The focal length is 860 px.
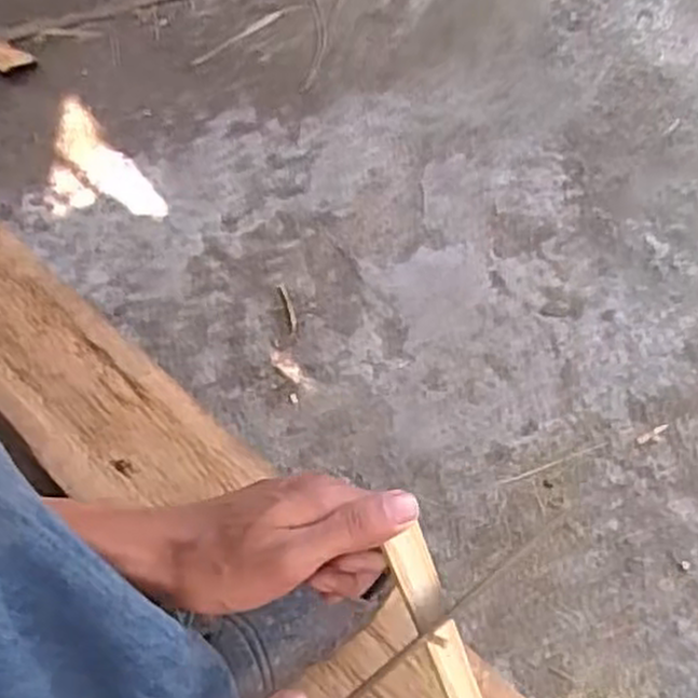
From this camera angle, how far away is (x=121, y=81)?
101.6cm

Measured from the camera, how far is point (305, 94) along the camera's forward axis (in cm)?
99.4

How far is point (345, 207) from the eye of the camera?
89.6 centimetres

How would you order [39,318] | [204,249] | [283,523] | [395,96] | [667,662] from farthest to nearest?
[395,96], [204,249], [39,318], [667,662], [283,523]

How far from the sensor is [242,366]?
2.595 ft

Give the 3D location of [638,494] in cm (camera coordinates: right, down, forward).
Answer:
(24.0, 12.3, 68.5)

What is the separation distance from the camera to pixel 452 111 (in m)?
0.96

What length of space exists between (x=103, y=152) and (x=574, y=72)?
0.52 meters

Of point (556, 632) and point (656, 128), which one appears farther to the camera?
point (656, 128)

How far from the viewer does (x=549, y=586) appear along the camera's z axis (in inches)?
25.42

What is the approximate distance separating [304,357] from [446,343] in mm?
130

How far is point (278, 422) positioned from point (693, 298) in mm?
399

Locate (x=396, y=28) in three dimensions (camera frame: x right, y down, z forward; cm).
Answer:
(6.0, -36.1, 105.1)

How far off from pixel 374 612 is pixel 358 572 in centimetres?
17.1

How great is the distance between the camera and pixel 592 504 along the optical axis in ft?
2.24

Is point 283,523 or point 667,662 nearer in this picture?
point 283,523

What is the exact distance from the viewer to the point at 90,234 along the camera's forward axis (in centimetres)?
89.5

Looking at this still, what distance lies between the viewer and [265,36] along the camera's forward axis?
1.04 metres

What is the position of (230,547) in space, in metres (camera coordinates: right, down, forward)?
(-0.051, 0.089, 0.371)

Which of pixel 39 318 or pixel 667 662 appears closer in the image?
pixel 667 662

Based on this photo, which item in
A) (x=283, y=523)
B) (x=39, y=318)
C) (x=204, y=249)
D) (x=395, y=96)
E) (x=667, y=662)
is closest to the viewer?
(x=283, y=523)

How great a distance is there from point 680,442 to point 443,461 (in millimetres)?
202

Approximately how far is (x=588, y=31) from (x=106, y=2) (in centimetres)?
56.7
